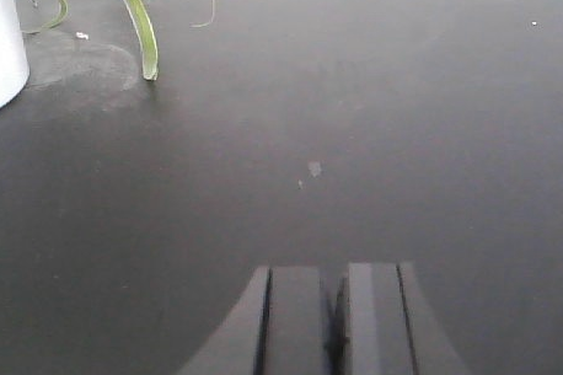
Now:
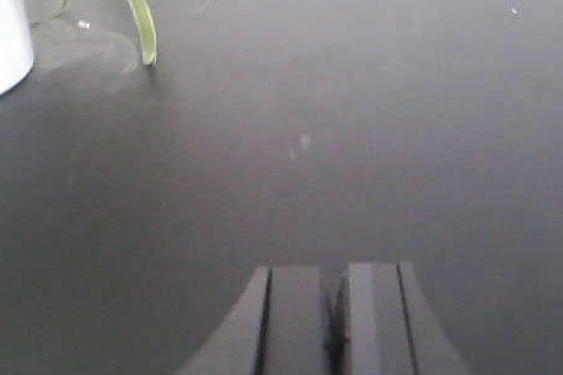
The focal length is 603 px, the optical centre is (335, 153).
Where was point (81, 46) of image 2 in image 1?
[79, 58]
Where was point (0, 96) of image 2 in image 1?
out of view
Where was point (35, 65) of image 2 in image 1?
[30, 79]
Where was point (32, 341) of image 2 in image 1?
out of view
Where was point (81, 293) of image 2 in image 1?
[72, 340]
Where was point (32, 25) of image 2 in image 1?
[28, 36]
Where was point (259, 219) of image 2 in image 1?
[266, 255]
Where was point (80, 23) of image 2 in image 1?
[78, 34]
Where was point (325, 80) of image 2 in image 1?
[335, 97]
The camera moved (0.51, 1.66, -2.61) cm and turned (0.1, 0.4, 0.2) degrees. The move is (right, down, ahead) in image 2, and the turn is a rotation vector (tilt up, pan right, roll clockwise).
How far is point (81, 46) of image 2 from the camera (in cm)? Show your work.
Match in image 1: (79, 58)
Lens distortion: small
With the camera's turn undone = (79, 58) rotated by (-0.1, -0.4, -0.2) degrees = (74, 60)
Parallax in y = 60 - 46 = 14 px
Pixels from centre = 60 - 153 = -93 px
Depth = (focal length * move down - pixels from centre * move ahead) / parallax = (603 * 1.66 - (-93) * (-2.61)) / 14 = (1000.98 - 242.73) / 14 = 758.25 / 14 = 54.2 cm
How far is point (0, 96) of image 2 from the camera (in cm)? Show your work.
Match in image 1: out of view, so can't triangulate
Estimated depth ≈ 46.4 cm
